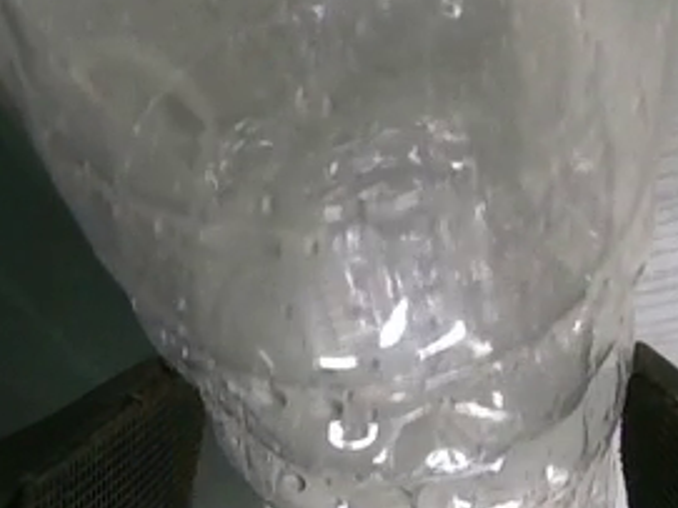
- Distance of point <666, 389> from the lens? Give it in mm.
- 117 mm.
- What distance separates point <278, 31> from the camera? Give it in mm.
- 100 mm.
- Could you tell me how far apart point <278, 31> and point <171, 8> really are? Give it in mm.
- 11 mm.
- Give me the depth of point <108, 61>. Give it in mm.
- 105 mm.
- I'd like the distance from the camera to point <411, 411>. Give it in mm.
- 119 mm.
